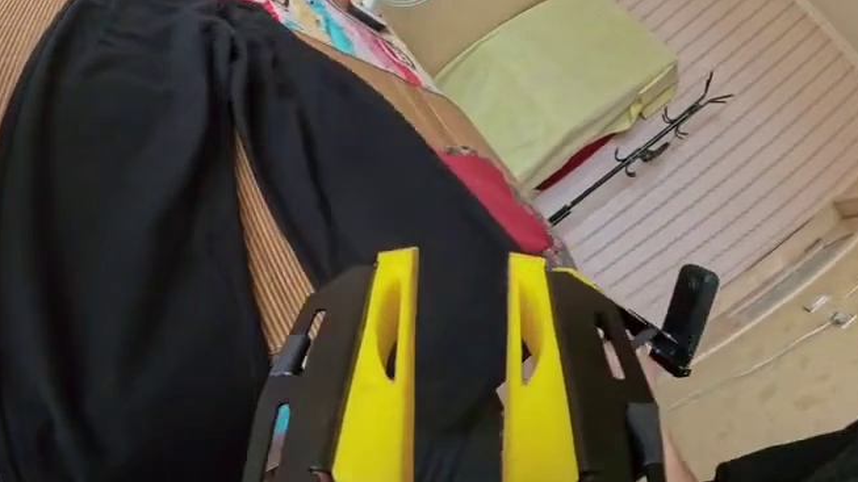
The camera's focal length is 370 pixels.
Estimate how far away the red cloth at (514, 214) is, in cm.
88.6
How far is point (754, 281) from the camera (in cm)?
213.2
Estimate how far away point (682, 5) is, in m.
2.091
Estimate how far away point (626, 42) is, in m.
2.024
